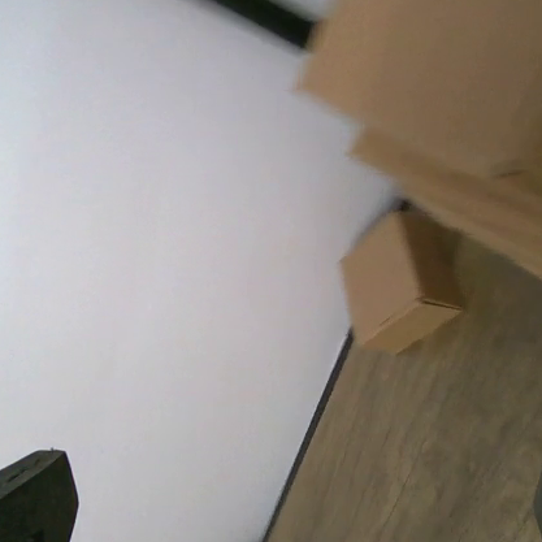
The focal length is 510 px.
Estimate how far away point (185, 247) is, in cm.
52.5
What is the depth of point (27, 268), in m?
0.467
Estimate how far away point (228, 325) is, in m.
0.585
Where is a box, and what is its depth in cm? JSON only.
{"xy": [399, 283], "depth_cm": 50.2}
